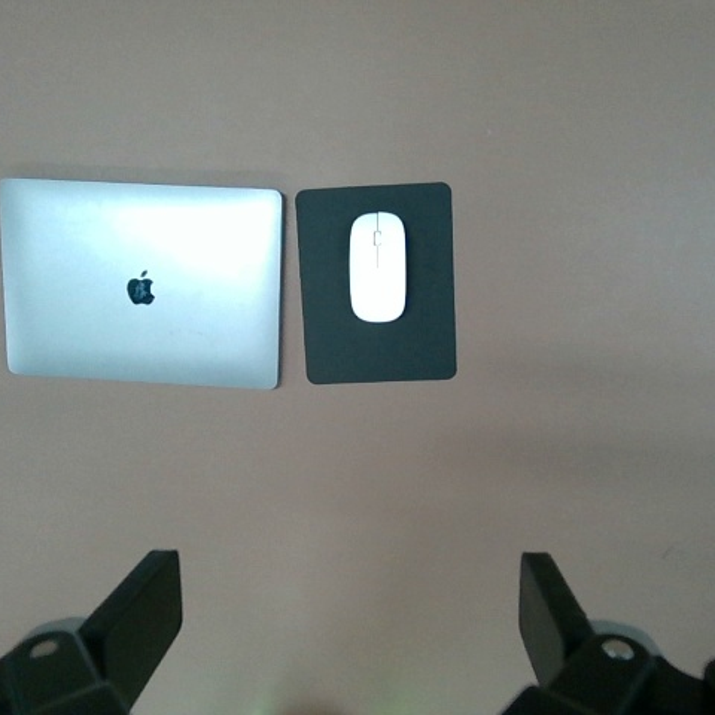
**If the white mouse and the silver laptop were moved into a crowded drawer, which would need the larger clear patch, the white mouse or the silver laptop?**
The silver laptop.

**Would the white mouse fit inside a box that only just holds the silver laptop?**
Yes.

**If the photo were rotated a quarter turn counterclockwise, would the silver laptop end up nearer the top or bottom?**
Bottom.

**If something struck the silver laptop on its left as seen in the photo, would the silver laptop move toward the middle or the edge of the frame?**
The middle.

